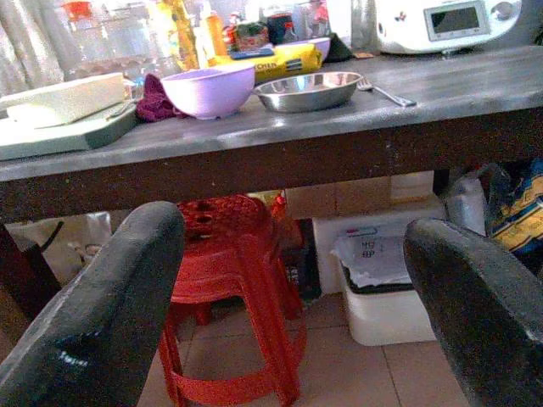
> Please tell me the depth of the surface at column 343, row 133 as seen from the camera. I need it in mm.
404 millimetres
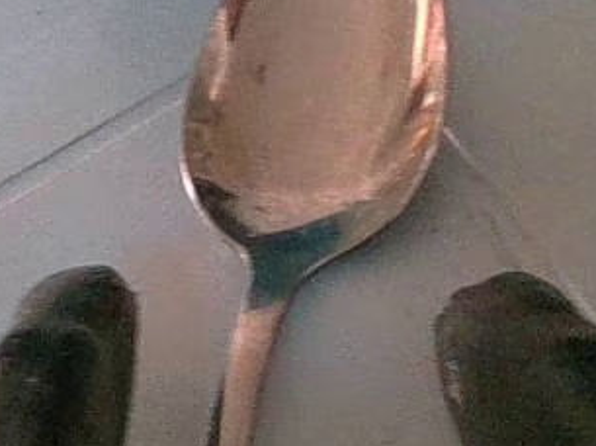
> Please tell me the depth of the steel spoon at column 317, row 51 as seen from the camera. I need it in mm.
130 millimetres
